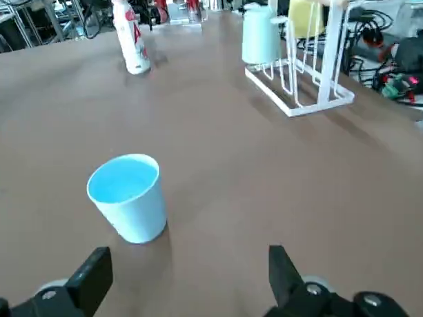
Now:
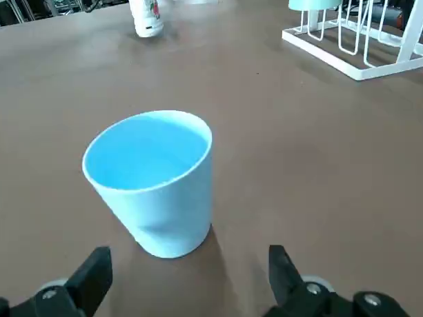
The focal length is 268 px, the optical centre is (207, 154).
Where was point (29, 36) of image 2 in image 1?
[37, 63]
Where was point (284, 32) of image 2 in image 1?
[246, 68]
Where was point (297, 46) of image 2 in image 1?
[253, 82]
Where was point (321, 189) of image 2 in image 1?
[240, 200]
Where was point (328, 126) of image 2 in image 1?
[257, 154]
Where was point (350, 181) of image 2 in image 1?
[259, 195]
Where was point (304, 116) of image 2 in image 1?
[243, 146]
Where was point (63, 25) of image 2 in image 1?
[66, 51]
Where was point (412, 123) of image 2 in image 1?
[313, 153]
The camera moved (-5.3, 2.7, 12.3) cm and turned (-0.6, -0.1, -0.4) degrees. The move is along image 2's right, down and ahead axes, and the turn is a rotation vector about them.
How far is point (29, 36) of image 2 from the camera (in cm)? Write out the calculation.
Same point in image 1: (37, 63)
Lens distortion: small
With the camera's turn undone = (37, 63) rotated by (0.6, 0.1, 0.4) degrees = (38, 59)
Disparity in y = 59 - 36 = 23 px
Pixels from centre = 59 - 154 = -95 px
Depth = (focal length * move down - pixels from centre * move ahead) / disparity = (268 * 2.7 - (-95) * 12.3) / 23 = (723.6 - (-1168.5)) / 23 = 1892.1 / 23 = 82.3 cm
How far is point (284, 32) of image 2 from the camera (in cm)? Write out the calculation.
Same point in image 1: (246, 68)
Lens distortion: small
With the camera's turn undone = (246, 68) rotated by (0.6, 0.1, 0.4) degrees = (247, 65)
Disparity in x = 247 - 284 = -37 px
Pixels from centre = 247 - 207 = 40 px
Depth = (focal length * move right - pixels from centre * move ahead) / disparity = (268 * (-5.3) - 40 * 12.3) / (-37) = (-1420.4 - 492) / (-37) = -1912.4 / (-37) = 51.7 cm
